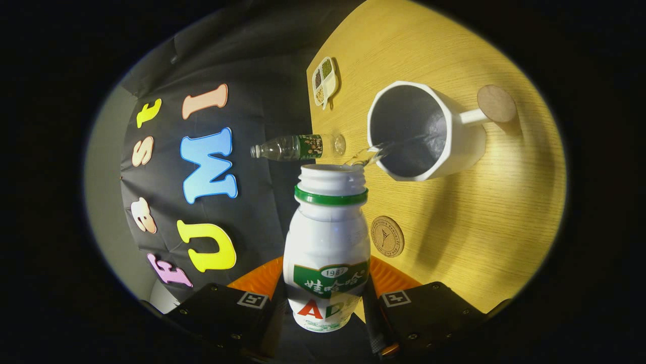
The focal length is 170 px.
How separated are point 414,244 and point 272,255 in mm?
616

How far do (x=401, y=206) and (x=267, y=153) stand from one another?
11.11 inches

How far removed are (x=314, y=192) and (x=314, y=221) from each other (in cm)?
1.7

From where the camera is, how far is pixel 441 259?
188 millimetres

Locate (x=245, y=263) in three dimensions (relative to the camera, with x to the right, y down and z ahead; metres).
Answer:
(-0.378, 0.391, 0.617)

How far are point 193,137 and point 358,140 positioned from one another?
0.685m

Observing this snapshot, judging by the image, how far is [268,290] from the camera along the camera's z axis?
0.255 ft

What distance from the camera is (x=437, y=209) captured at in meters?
0.195

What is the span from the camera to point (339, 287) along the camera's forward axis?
0.083m

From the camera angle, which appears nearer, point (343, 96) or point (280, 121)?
point (343, 96)

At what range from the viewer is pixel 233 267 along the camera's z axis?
1.964 feet

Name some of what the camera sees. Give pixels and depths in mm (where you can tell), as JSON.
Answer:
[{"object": "small divided dish", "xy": [324, 82], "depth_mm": 400}, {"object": "round brown coaster", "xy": [387, 236], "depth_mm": 302}, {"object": "plain round cork disc", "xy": [496, 102]}, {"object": "thin clear stream", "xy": [374, 154]}, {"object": "wooden table", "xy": [479, 212]}, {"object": "clear plastic water bottle", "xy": [298, 146]}]

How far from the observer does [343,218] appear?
0.276ft

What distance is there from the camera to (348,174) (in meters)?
0.082

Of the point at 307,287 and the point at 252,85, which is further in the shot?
the point at 252,85

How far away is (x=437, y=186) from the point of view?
0.619ft

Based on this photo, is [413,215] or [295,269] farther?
[413,215]

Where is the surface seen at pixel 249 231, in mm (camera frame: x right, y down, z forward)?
(-330, 208, 618)
